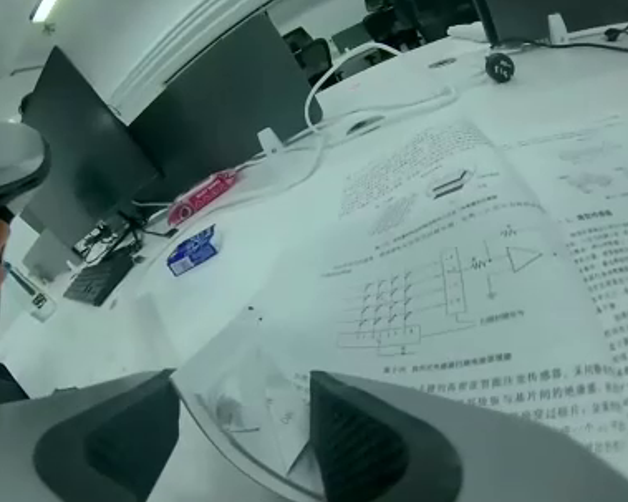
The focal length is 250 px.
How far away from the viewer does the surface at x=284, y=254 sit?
233 mm
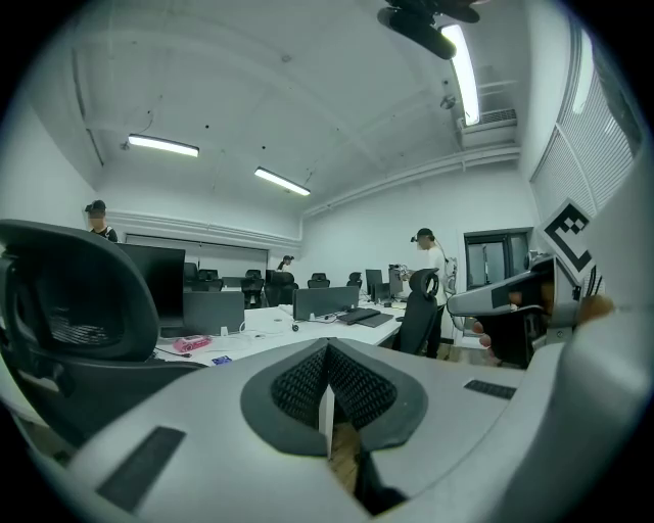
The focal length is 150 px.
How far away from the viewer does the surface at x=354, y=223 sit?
3465 mm
